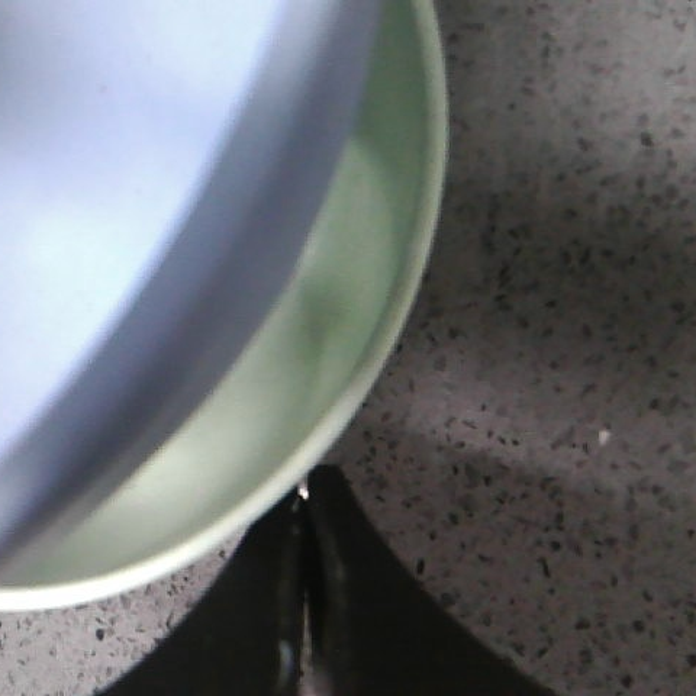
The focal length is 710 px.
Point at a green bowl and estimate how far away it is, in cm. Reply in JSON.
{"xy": [299, 380], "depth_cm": 13.9}
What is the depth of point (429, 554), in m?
0.14
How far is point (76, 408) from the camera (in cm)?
9.0
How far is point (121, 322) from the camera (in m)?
0.09
